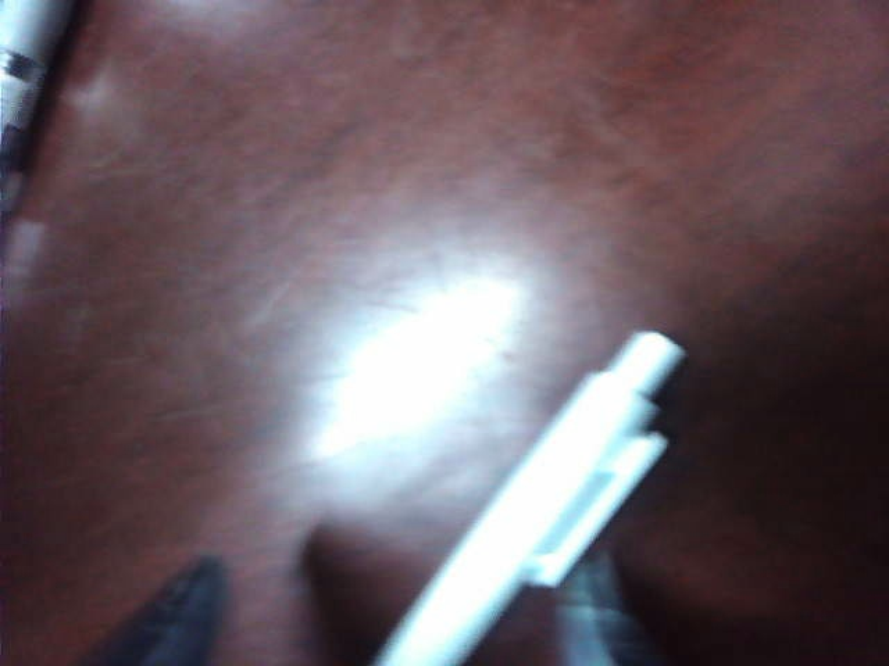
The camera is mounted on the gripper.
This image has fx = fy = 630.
Compared with the jaws, the white pen at 32,24 is off to the left.
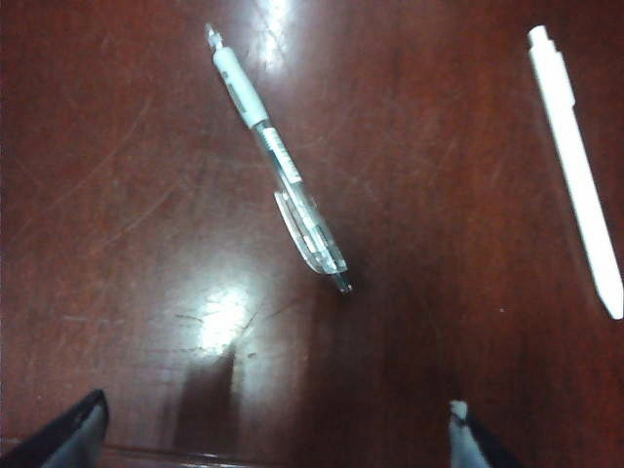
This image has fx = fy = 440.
Compared with the jaws, the white pen at 549,67 is off to the right.
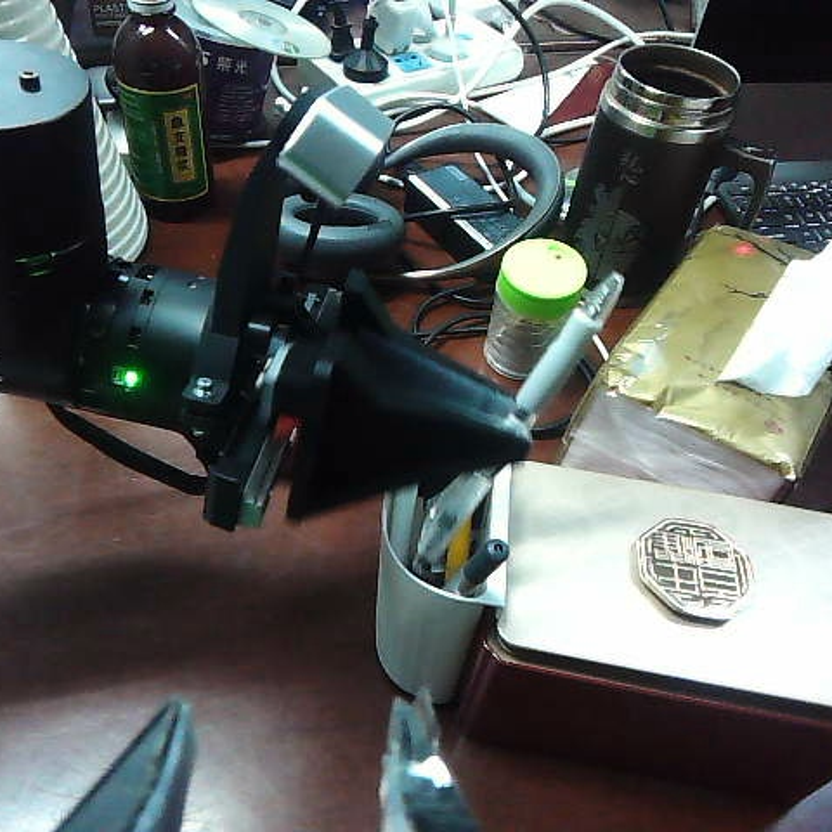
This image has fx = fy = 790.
Compared with the jaws, the pen holder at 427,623 is off to the right.
